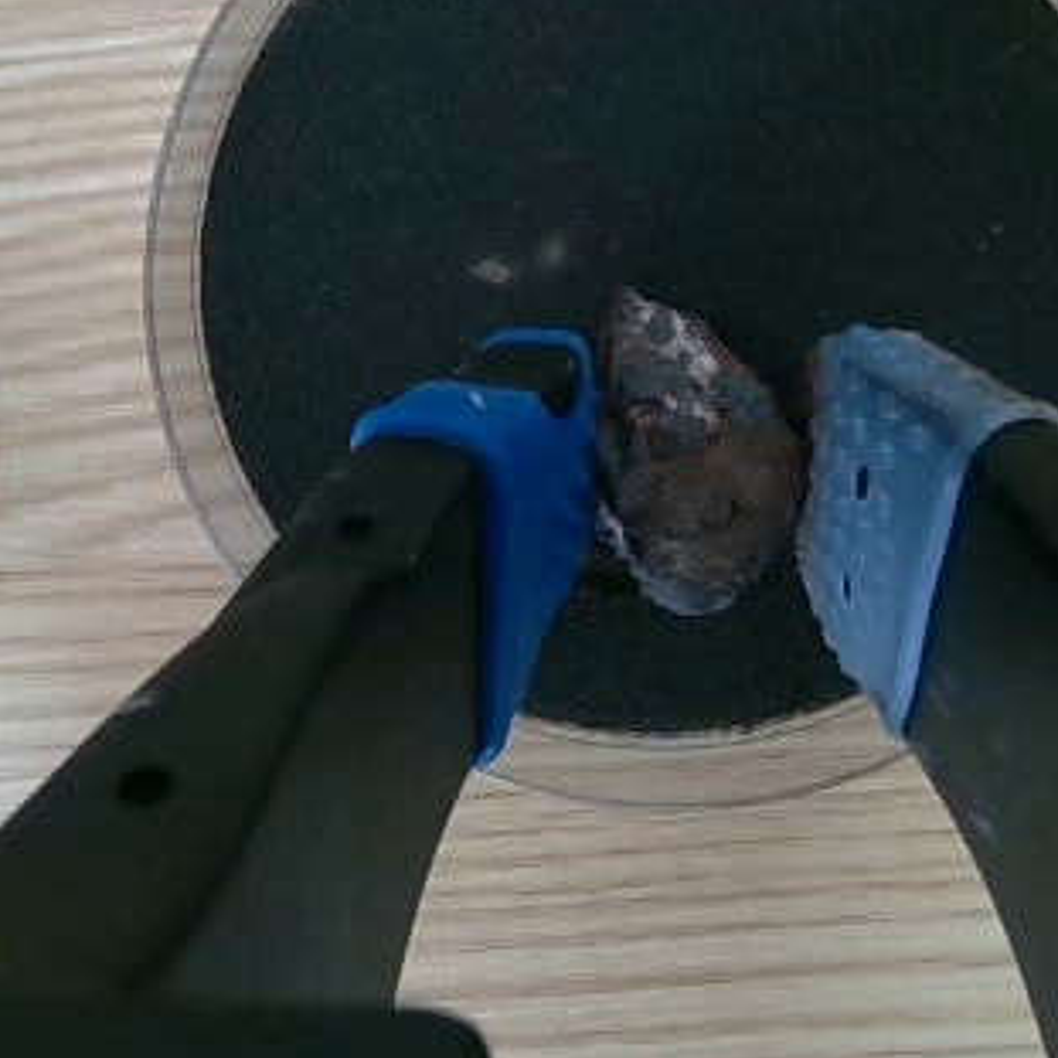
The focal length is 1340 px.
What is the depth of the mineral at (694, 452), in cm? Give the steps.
True size ≈ 2.3 cm
Edges: (600, 452), (804, 452)
Size in the image = 804 - 600 = 204 px
Distance from the camera = focal length * true size / size in the image = 1340 * 2.3 / 204 = 15.1 cm
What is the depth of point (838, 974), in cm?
13.8
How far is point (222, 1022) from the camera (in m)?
0.055
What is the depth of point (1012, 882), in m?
0.118
